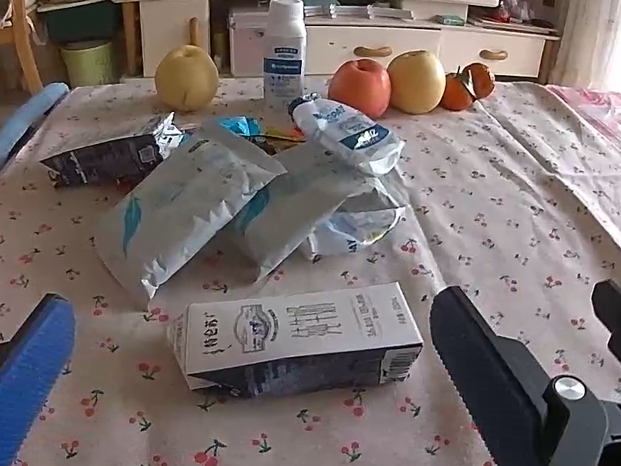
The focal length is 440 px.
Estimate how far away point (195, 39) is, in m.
1.481
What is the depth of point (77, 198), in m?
0.390
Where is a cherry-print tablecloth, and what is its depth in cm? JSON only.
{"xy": [511, 206], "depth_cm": 36.9}
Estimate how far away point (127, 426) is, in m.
0.207
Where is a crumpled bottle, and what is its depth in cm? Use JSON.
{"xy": [349, 129], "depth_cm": 32.1}
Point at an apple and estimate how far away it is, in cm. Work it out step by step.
Position in the image: (360, 86)
Edge pixels: (336, 72), (390, 96)
Size in the image = √((390 − 336)² + (96 − 72)²) = 59 px
True size ≈ 6.9 cm
Distance = focal length × true size / size in the image = 440 × 6.9 / 59 = 51.5 cm
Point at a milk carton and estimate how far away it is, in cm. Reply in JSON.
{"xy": [300, 343], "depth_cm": 22.3}
